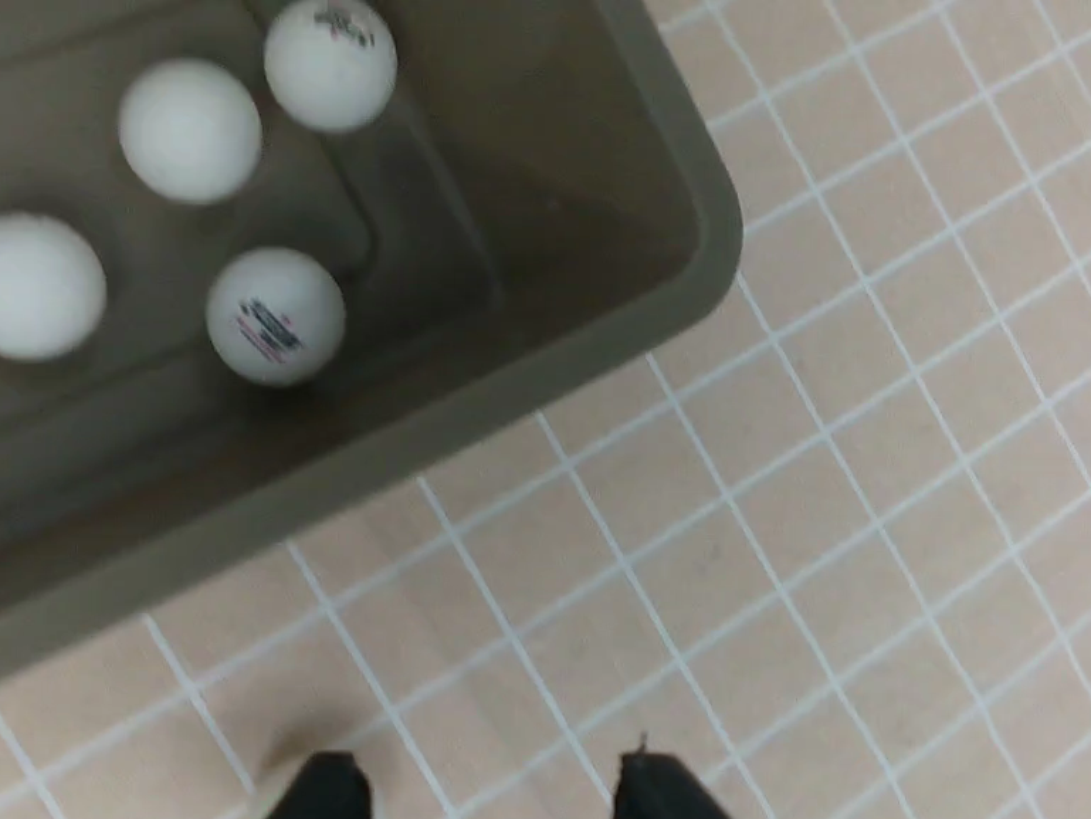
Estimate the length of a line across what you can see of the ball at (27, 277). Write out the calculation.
Physical size ≈ 3.9 cm
Edges: (27, 215), (27, 361)
Apparent size = 361 − 215 = 146 px
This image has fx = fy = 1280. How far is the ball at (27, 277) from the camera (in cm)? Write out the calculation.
Distance from the camera = focal length × physical size ÷ apparent size = 1280 × 3.9 ÷ 146 = 34.2 cm
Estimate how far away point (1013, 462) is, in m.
0.487
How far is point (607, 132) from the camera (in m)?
0.358
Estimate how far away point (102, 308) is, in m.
0.361
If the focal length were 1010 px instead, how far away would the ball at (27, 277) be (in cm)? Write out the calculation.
Distance from the camera = focal length × physical size ÷ apparent size = 1010 × 3.9 ÷ 146 = 27.0 cm
